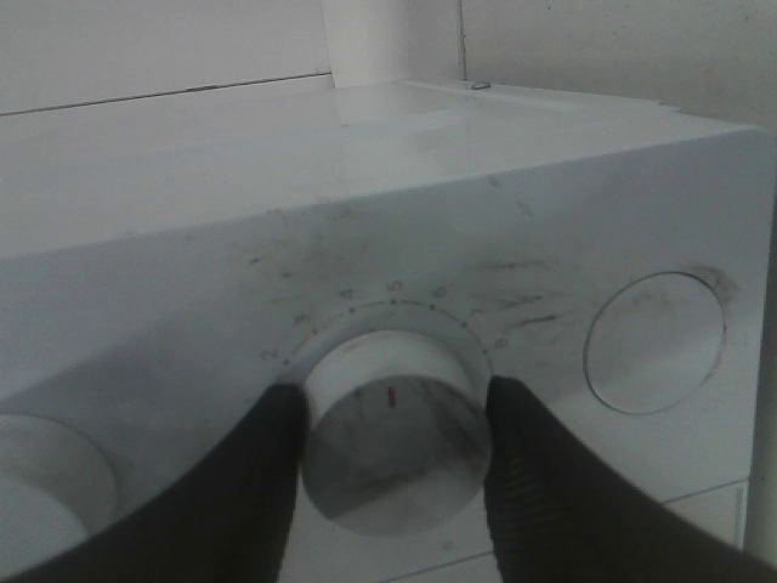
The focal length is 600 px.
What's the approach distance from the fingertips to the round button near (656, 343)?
2.0 cm

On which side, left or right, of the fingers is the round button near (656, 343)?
Right

